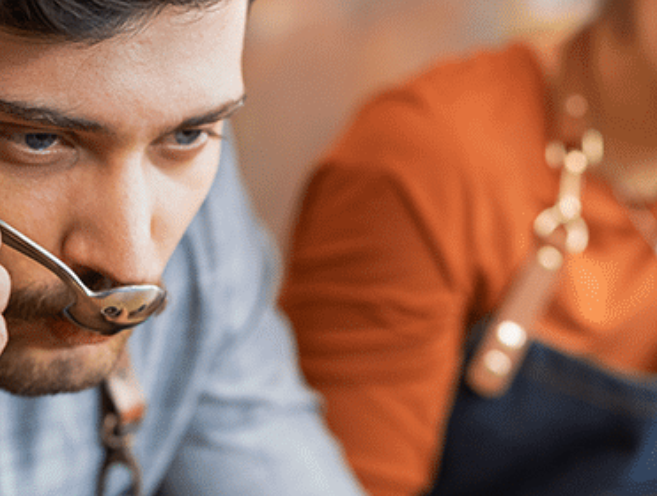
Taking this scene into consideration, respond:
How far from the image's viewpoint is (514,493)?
1512 mm

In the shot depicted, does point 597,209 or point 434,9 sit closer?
point 597,209

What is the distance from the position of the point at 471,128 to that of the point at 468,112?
2cm

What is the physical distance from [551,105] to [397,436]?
41 centimetres

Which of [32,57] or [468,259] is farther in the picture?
[468,259]

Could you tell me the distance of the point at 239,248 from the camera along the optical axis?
1.26 metres

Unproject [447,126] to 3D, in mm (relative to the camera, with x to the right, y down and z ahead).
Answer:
(119, -121, 1389)

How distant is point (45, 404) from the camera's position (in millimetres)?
1096

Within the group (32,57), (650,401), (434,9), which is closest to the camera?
(32,57)

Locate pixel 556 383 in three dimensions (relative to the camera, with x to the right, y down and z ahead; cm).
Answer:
(23, 14, 143)

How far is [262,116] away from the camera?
2026mm

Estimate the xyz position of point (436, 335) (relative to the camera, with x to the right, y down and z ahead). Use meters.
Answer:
(0.10, 0.08, 1.35)

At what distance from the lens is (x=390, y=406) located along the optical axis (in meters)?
1.34

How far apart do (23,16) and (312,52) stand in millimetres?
1328

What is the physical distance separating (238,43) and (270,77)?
1167 millimetres

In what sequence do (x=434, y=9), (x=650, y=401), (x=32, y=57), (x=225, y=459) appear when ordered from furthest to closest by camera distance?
1. (x=434, y=9)
2. (x=650, y=401)
3. (x=225, y=459)
4. (x=32, y=57)

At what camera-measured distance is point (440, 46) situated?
7.01 ft

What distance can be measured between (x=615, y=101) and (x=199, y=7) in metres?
0.79

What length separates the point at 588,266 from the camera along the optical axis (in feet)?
4.85

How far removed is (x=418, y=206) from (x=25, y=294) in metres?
0.59

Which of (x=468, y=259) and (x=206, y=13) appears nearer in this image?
(x=206, y=13)

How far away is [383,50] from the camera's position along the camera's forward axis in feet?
6.94

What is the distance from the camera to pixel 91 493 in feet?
3.74
